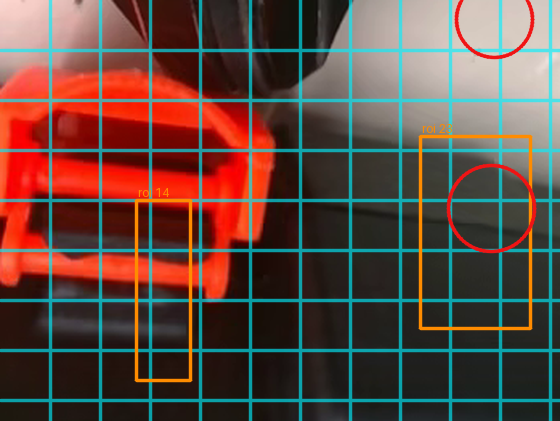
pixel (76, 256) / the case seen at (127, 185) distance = 1 cm.
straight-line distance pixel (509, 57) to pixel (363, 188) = 4 cm.
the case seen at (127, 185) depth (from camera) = 7 cm.
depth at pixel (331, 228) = 8 cm.
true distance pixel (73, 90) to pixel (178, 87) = 1 cm.
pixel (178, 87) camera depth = 7 cm.
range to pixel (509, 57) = 11 cm.
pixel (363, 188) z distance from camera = 9 cm.
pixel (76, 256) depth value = 7 cm.
